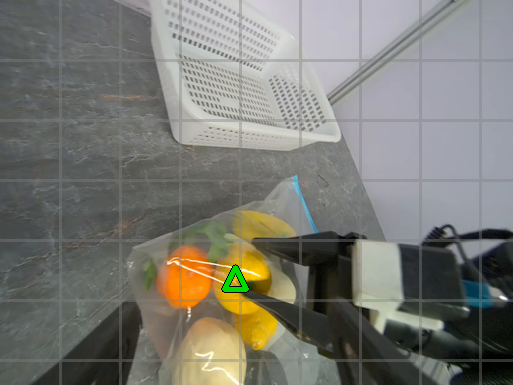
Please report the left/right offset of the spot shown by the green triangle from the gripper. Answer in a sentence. Relative to the jaws, the side-to-side position of the spot shown by the green triangle is 0.8 centimetres to the right.
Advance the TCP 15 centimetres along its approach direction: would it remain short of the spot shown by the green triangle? No.
